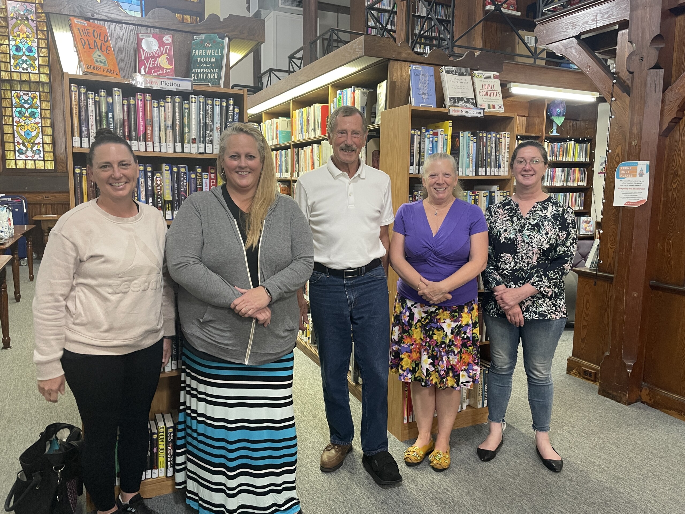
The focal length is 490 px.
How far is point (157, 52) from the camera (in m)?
2.320
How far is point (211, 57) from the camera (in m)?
2.381
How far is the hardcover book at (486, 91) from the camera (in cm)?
311.1
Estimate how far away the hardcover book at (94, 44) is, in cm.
215.2
